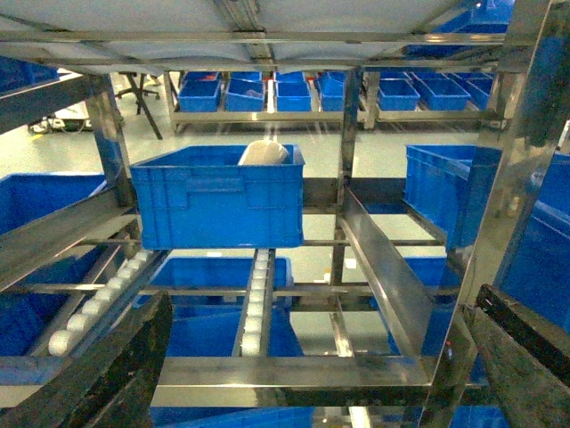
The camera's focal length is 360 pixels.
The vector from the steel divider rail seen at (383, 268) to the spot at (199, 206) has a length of 35 cm.
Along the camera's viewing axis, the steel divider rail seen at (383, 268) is 63 cm out.
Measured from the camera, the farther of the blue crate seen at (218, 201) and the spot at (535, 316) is the blue crate seen at (218, 201).
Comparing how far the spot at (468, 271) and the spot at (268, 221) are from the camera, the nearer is the spot at (468, 271).
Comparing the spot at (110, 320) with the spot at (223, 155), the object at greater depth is the spot at (223, 155).
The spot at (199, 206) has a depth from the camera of 66 cm.
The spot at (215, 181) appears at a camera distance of 64 cm.
